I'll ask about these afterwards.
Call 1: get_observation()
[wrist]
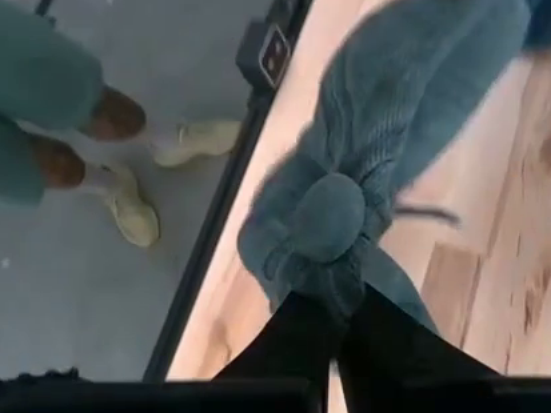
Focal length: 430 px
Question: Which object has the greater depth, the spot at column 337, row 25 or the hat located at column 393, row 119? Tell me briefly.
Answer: the spot at column 337, row 25

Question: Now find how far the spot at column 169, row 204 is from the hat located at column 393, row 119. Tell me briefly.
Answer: Estimated: 132.5 centimeters.

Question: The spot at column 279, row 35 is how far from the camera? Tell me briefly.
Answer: 40.1 centimeters or so.

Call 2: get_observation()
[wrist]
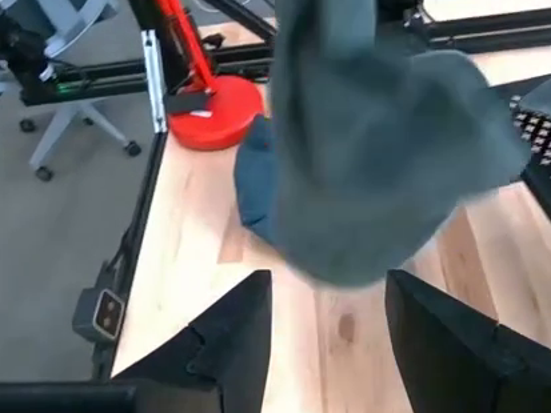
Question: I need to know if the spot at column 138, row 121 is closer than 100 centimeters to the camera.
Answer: No.

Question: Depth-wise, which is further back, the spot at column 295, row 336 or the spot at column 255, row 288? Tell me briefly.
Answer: Looks like the spot at column 295, row 336.

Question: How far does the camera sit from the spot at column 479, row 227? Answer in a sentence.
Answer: The depth is 49.3 centimeters.

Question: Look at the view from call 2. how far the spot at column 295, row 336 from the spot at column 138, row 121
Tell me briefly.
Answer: ~182.0 centimeters

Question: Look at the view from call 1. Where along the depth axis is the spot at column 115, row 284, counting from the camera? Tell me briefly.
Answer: 135.8 centimeters, roughly.

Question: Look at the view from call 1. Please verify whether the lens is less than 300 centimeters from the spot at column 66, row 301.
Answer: Yes.

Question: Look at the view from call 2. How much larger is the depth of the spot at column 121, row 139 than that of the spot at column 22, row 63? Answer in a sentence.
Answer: The gap is 119.5 centimeters.

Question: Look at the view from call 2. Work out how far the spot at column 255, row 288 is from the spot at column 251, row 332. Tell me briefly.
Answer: approx 1.8 centimeters

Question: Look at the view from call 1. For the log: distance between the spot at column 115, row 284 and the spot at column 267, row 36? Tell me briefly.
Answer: 115.9 centimeters or so.

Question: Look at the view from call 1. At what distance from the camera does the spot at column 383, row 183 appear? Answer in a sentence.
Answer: Its depth is about 9.6 centimeters.

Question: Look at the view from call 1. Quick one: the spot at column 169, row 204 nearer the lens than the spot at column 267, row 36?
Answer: No.

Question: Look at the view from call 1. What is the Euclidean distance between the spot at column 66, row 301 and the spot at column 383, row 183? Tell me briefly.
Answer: About 150.3 centimeters apart.

